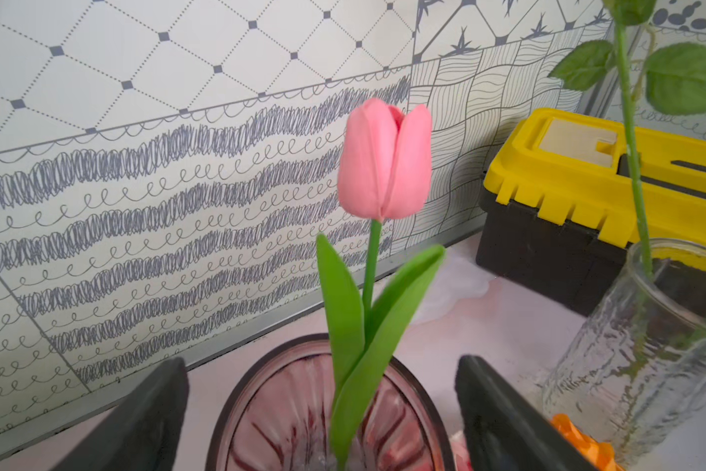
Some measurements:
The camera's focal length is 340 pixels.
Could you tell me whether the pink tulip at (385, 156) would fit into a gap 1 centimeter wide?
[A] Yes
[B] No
B
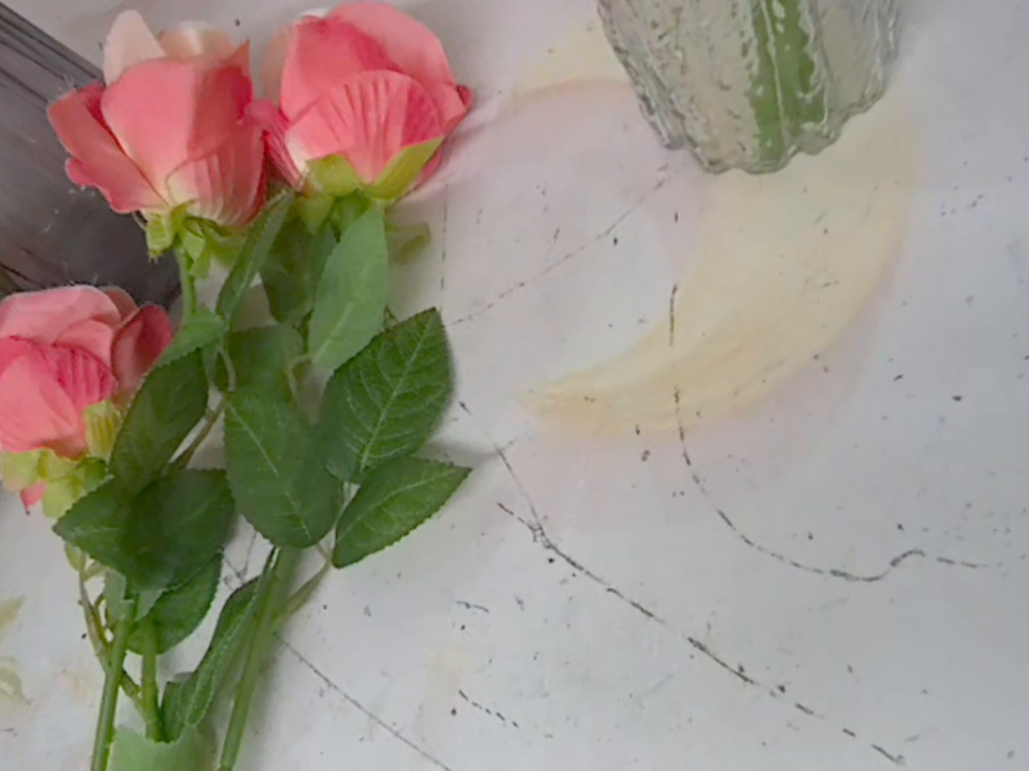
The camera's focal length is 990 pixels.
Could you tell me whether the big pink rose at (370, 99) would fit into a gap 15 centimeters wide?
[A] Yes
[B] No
A
